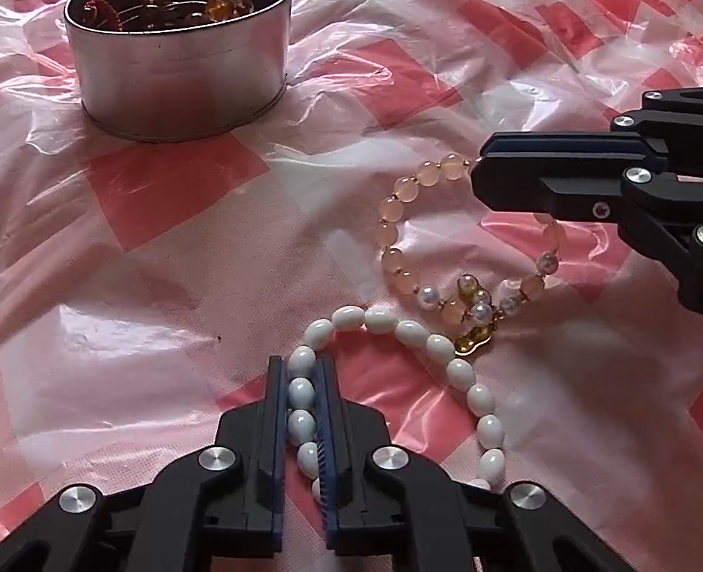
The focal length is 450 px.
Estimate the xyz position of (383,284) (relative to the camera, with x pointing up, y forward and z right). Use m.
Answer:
(0.001, 0.145, 0.010)

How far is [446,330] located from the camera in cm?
13.9

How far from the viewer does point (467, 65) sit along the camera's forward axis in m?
0.22

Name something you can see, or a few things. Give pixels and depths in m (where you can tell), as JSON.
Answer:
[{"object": "tin", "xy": [180, 66], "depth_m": 0.137}, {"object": "white bead bracelet", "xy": [451, 359]}, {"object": "pink bead bracelet", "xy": [403, 198]}]

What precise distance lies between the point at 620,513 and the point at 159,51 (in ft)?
0.70

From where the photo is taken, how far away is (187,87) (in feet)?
0.47

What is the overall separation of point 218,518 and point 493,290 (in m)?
0.12

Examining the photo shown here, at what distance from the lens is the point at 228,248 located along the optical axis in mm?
137

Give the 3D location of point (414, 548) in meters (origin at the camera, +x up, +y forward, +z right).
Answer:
(-0.040, 0.060, 0.011)

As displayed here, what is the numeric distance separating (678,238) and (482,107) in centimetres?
14.5

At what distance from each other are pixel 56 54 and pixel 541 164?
23.2 cm

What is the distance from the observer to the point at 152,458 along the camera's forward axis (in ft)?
0.33

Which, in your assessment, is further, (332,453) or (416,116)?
(416,116)

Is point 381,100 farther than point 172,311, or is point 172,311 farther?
point 381,100

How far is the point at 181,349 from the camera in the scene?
0.12 meters

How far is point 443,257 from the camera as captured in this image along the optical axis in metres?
0.15

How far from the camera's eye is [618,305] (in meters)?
0.14
